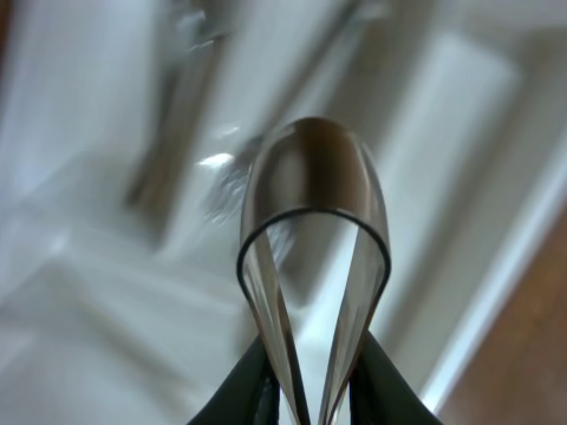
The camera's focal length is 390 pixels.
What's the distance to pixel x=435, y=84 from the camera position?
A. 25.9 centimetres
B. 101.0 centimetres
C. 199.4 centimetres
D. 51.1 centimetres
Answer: A. 25.9 centimetres
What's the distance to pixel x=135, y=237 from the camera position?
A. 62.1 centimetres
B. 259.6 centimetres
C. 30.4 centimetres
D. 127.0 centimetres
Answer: C. 30.4 centimetres
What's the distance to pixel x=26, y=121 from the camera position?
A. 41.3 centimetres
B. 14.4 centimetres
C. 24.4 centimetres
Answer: C. 24.4 centimetres
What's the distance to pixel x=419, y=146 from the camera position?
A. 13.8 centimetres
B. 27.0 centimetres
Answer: B. 27.0 centimetres
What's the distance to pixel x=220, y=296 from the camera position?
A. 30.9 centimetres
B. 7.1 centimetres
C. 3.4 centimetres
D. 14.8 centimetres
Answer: A. 30.9 centimetres
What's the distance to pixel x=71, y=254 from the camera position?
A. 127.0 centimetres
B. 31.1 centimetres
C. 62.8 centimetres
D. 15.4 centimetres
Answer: B. 31.1 centimetres
